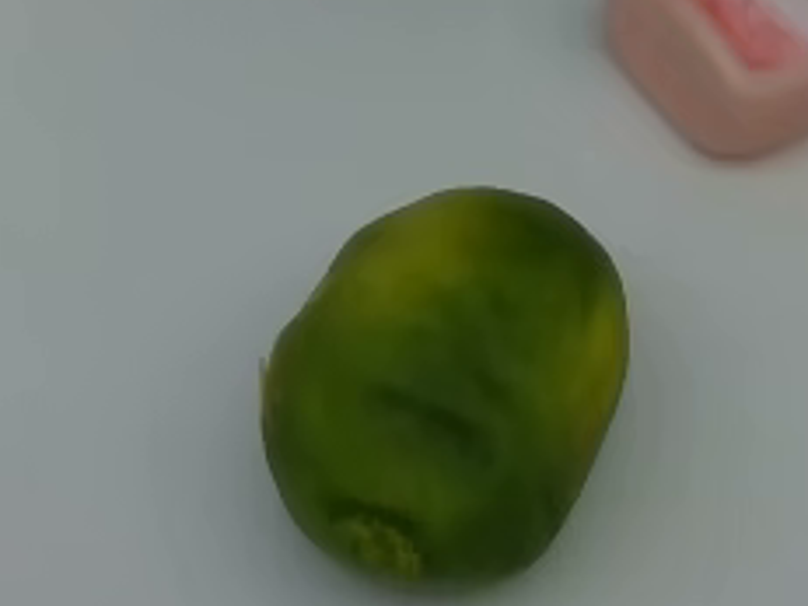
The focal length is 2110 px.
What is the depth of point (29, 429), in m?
0.403
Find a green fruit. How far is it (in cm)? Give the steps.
Pixel: (442, 380)
Opposite edges: (360, 572), (524, 197)
Size in the image = √((524 - 360)² + (572 - 197)²) = 409 px
Real size ≈ 7.4 cm
Distance = focal length · real size / size in the image = 2110 · 7.4 / 409 = 38.2 cm
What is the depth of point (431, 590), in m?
0.387
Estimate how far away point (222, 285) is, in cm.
42.6
